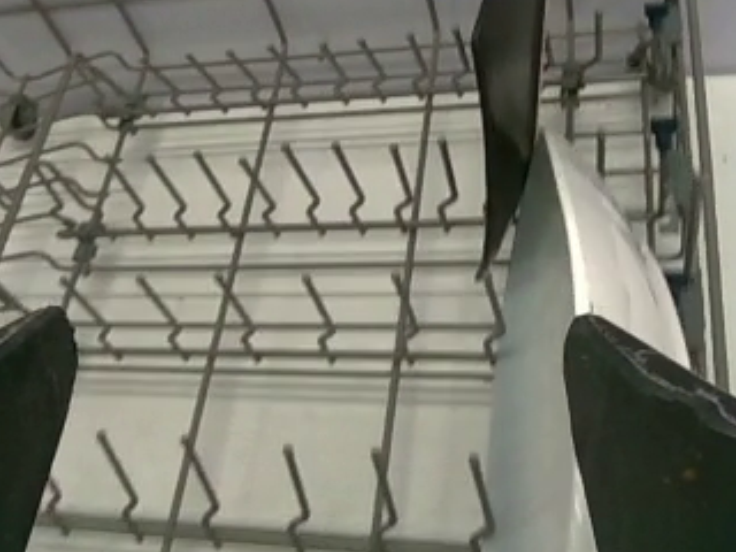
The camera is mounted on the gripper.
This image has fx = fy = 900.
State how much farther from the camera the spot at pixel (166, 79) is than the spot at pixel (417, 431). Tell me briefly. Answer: 17.0cm.
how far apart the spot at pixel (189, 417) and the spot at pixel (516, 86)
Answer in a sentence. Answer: That's roughly 28.6cm.
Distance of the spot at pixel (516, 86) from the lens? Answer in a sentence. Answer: I'd say 36.1cm.
